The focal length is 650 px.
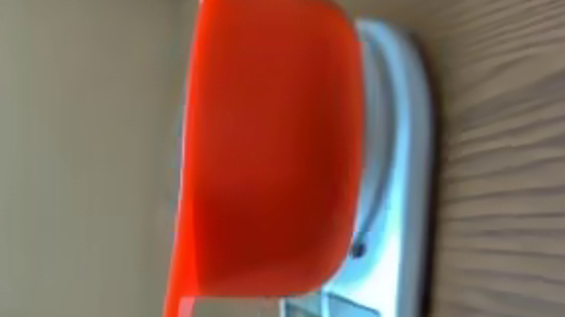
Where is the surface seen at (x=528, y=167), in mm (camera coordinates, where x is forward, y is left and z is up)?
(279, -98, -3)

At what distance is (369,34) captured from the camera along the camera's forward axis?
368 mm

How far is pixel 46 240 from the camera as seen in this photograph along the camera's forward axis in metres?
1.074

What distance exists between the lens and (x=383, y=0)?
417 mm

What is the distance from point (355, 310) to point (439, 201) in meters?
0.073

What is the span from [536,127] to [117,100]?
926 millimetres

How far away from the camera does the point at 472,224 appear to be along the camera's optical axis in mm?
307

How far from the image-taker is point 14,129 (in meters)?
1.042

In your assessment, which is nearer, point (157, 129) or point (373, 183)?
point (373, 183)

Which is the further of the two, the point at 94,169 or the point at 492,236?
the point at 94,169

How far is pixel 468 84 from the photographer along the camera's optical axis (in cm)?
32.3

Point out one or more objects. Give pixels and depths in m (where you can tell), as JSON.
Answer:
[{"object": "scale", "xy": [393, 282], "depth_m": 0.324}, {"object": "scoop", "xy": [276, 135]}]

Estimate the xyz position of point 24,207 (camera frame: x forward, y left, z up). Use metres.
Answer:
(1.057, 0.441, -0.084)

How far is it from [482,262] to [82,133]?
0.906 metres

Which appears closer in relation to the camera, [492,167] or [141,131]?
[492,167]

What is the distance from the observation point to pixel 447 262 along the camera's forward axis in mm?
321

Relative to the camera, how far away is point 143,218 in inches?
44.85

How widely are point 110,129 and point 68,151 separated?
0.082 metres
